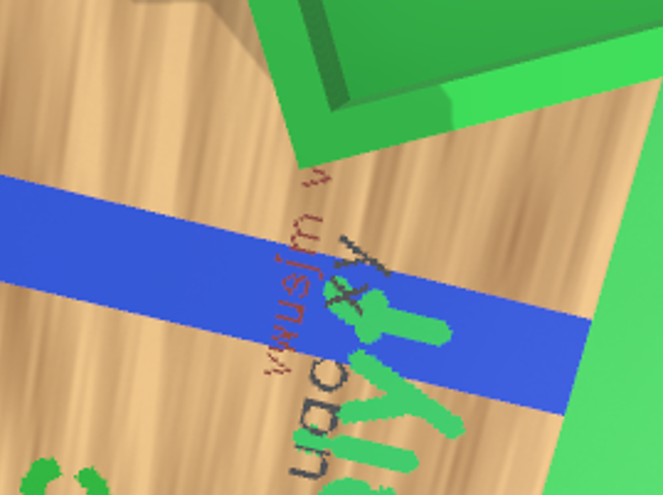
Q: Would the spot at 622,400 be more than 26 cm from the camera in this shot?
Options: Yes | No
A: No
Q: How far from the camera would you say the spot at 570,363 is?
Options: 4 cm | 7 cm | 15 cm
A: 15 cm
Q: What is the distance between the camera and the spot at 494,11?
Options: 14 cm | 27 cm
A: 14 cm
